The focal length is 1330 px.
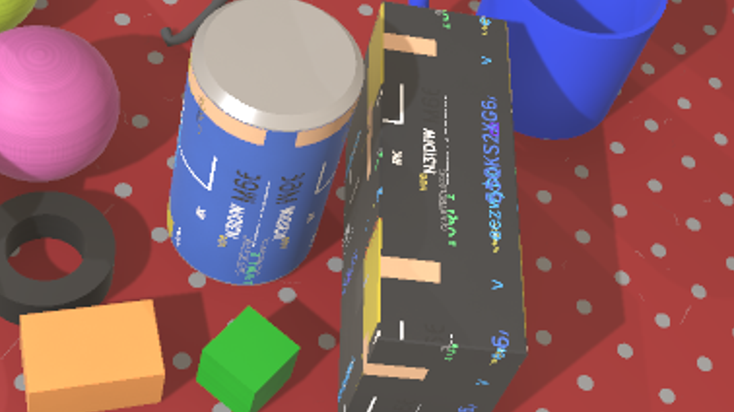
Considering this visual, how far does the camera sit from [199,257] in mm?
574

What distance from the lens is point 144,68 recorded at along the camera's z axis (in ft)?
2.11

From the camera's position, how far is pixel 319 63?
1.662 feet

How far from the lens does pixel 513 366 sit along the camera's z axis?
1.661 feet

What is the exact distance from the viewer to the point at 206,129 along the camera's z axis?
19.95 inches

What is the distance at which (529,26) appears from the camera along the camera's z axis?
0.61 metres

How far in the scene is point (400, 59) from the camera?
56.6 cm

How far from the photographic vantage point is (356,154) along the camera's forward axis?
1.976 feet
